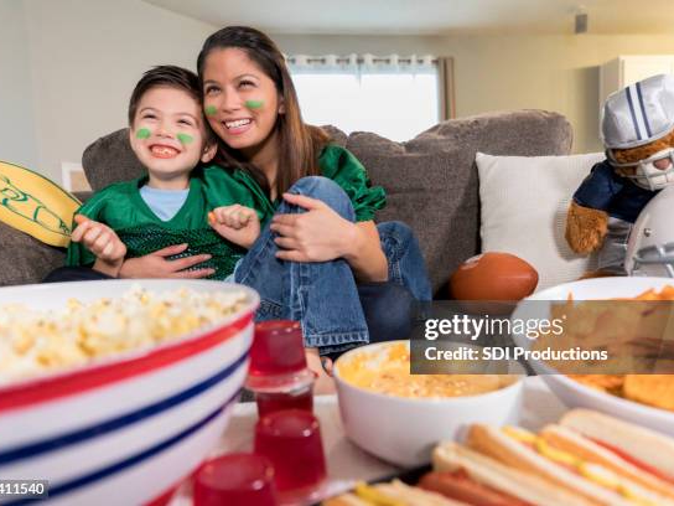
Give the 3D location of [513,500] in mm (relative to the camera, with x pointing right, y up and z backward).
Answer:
(105, -148, -311)

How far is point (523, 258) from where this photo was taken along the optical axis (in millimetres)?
1444

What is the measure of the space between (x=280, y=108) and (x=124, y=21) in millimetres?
2797

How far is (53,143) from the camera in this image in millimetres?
3024

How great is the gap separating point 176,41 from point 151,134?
10.3ft

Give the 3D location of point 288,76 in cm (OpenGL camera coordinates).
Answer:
(-12, 44, -131)

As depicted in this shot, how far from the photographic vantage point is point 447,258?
1612 mm

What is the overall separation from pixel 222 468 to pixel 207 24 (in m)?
4.50

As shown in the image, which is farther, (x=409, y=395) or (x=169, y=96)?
(x=169, y=96)

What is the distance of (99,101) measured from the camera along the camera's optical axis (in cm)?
335

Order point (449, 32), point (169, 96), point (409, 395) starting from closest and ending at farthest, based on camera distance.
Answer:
point (409, 395)
point (169, 96)
point (449, 32)

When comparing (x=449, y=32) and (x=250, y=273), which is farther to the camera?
(x=449, y=32)

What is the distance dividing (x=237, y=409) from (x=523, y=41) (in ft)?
18.3

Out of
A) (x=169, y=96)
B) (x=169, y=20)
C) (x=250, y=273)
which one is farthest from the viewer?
(x=169, y=20)

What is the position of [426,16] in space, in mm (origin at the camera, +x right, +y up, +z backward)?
(772, 2028, -4489)

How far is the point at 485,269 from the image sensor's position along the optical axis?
51.2 inches

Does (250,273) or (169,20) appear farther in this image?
(169,20)

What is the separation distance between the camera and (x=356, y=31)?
16.0 ft

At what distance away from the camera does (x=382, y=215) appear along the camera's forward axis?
5.28ft

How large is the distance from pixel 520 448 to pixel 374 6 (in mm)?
4348

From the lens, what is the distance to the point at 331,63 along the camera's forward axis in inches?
192

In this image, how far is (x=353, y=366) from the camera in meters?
0.49

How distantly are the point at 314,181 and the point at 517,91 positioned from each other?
4.88 metres
